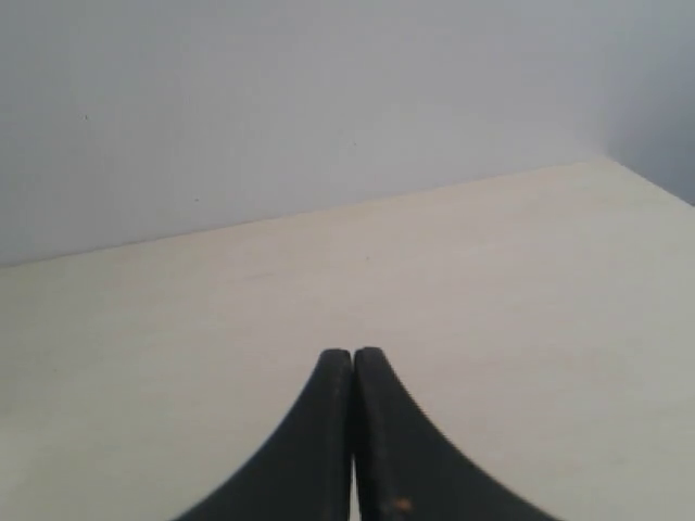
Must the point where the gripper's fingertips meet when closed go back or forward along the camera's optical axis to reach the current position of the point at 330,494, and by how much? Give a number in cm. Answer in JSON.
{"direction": "back", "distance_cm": 5.4}

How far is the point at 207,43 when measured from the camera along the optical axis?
0.618m

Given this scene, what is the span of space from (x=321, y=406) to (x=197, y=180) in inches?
25.29

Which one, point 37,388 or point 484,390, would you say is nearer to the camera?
point 484,390

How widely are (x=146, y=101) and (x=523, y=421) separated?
1.753 feet

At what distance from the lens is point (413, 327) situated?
48.2 centimetres

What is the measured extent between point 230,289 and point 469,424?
30.0 cm

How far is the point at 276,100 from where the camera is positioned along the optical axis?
65.7 centimetres

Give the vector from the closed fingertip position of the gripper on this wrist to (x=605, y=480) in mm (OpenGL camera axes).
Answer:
(158, -115, -211)

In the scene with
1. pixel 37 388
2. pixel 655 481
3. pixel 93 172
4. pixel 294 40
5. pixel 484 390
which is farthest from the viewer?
pixel 93 172

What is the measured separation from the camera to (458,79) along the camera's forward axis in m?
0.667

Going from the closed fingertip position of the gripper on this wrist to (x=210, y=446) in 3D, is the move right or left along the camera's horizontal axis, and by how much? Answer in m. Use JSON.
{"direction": "left", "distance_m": 0.101}

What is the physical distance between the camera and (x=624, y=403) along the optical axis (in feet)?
1.248

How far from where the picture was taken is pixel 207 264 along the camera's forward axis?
63.4 cm

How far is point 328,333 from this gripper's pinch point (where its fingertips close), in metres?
0.374

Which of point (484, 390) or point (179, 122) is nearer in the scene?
point (484, 390)

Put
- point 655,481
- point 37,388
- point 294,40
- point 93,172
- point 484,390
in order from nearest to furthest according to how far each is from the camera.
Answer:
point 655,481
point 484,390
point 37,388
point 294,40
point 93,172

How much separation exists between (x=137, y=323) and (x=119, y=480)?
0.192 metres

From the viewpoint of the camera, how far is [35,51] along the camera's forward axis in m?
0.603

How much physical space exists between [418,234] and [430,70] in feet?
0.673

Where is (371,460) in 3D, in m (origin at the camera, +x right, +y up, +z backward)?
(0.004, -0.032, -0.078)

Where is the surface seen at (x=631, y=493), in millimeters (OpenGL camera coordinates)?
(170, -152, -322)

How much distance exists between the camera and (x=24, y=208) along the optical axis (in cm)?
68.8

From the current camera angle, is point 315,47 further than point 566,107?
No

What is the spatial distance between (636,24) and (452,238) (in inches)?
13.89

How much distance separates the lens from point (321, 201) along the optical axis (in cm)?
72.8

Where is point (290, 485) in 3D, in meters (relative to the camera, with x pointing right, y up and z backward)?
(-0.007, -0.031, -0.068)
